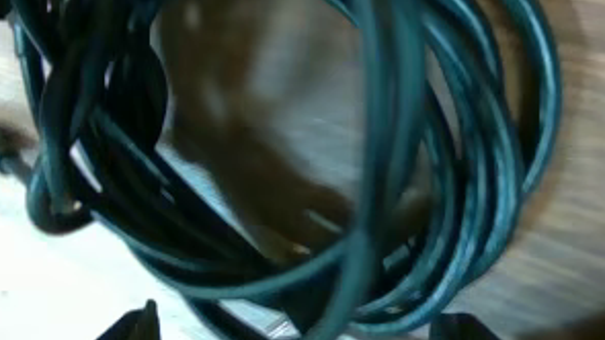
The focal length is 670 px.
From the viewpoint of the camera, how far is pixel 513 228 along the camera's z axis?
0.421 feet

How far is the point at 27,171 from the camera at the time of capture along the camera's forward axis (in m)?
0.234

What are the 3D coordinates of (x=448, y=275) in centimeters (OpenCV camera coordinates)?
(2.9, 2.1, 13.4)

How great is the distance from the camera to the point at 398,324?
14.6 cm

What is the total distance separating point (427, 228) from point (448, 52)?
3.7 cm

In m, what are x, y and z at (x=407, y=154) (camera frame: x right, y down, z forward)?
(0.019, -0.003, 0.119)

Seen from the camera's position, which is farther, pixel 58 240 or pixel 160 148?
pixel 58 240

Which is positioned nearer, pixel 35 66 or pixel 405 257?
pixel 405 257

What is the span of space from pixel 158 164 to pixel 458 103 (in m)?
0.076

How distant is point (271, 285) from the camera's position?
150 millimetres

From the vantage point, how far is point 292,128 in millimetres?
167

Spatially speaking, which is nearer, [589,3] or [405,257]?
[589,3]

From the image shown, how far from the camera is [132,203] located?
0.164 m

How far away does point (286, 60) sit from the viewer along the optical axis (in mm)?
163

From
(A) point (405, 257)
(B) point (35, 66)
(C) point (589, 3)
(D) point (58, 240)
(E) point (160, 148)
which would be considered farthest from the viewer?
(D) point (58, 240)

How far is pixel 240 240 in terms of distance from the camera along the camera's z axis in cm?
16.5

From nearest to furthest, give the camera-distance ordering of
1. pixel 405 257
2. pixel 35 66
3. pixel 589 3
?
1. pixel 589 3
2. pixel 405 257
3. pixel 35 66

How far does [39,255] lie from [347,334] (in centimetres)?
12.7

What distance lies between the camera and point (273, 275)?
0.493 feet

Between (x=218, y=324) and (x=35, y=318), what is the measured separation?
0.109 m

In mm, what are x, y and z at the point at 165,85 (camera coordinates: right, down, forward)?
(-37, -23, 179)

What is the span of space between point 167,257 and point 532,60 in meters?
0.095

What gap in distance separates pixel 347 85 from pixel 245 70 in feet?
0.099
